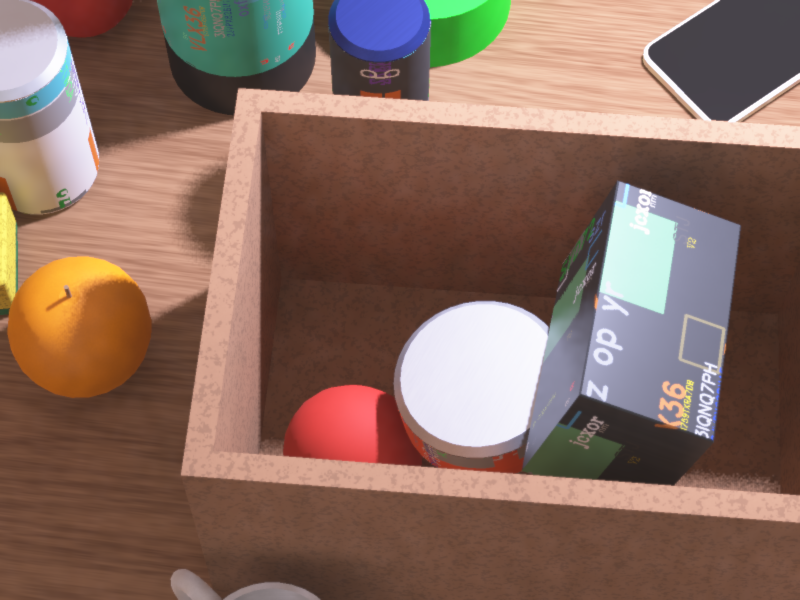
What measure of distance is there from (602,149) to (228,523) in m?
0.250

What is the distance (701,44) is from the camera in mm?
1075

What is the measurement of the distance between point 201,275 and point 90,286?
0.308ft

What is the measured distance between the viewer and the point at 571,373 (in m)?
0.800

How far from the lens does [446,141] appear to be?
87.0cm

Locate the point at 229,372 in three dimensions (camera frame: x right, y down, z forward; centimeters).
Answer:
(-7.7, 3.3, 81.4)

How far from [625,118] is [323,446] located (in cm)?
21.6

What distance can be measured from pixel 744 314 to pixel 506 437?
0.206 metres

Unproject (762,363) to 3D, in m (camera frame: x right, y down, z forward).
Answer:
(0.197, 0.035, 0.983)

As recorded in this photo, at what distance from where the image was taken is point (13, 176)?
99.0 centimetres

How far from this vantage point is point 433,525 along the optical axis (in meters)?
0.802

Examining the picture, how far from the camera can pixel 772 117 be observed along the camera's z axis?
41.75 inches

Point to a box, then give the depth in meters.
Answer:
(635, 344), 0.795 meters

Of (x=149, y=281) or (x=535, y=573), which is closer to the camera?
(x=535, y=573)

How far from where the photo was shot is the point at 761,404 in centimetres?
97.1

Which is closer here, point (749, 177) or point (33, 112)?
point (749, 177)

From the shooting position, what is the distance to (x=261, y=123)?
0.865 metres

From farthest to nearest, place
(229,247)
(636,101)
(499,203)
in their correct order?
(636,101) → (499,203) → (229,247)
